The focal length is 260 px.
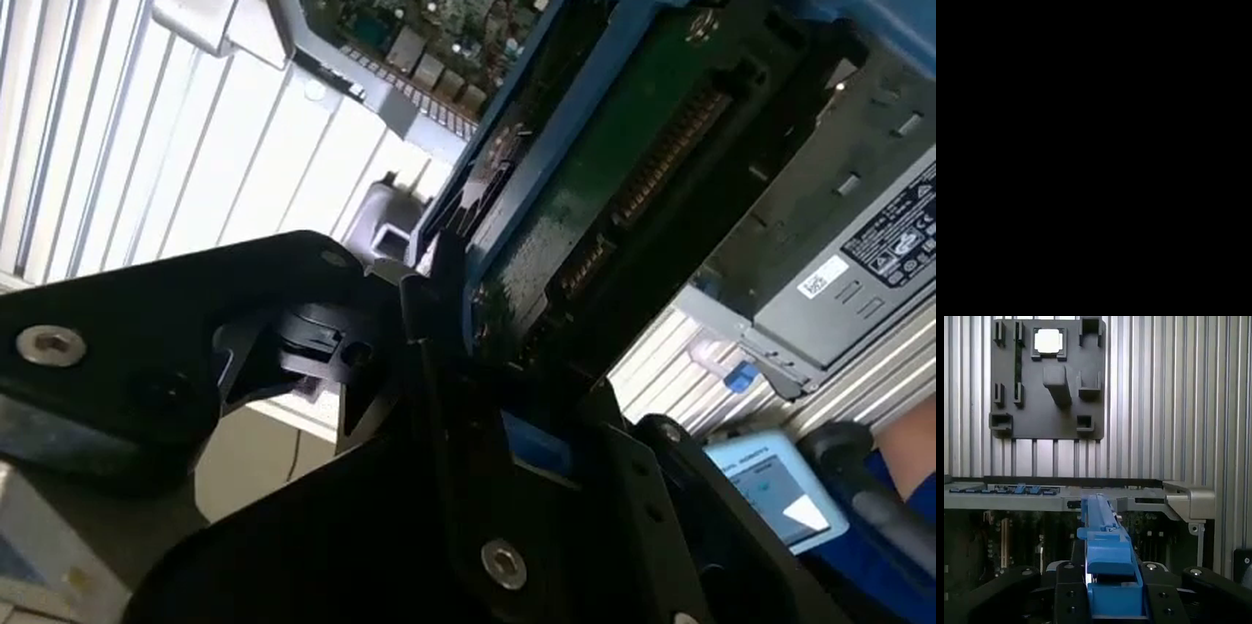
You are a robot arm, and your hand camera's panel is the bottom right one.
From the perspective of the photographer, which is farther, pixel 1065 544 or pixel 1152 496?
pixel 1065 544

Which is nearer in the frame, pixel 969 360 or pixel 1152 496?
pixel 1152 496

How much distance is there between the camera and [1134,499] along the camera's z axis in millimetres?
323

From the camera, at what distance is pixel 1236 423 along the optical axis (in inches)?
19.39

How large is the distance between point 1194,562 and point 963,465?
41.9 centimetres

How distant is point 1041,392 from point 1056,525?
24.5cm

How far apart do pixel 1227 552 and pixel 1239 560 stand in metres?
0.025

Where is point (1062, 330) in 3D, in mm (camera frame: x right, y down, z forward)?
(-66, -259, 467)

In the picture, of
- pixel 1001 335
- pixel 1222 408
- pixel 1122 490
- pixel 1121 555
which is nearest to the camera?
pixel 1121 555

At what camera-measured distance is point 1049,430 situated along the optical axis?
0.467 metres

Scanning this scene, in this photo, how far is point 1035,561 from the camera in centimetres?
45.2

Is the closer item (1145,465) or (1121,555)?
(1121,555)

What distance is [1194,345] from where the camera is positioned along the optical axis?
19.33 inches

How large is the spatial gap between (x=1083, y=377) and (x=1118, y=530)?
1.275ft

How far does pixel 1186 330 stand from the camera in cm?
49.2

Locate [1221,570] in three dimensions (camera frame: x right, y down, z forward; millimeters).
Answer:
(236, 192, 495)

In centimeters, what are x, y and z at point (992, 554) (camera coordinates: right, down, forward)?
(-19.2, 15.4, 44.6)

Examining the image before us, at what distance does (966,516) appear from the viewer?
1.231 ft

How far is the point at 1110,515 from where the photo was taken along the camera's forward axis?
0.173 metres

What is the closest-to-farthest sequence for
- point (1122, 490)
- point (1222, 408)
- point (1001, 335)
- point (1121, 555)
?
point (1121, 555) → point (1122, 490) → point (1001, 335) → point (1222, 408)

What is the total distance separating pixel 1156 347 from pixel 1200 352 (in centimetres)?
8.3

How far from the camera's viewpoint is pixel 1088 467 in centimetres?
47.5

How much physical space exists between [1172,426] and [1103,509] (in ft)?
1.135
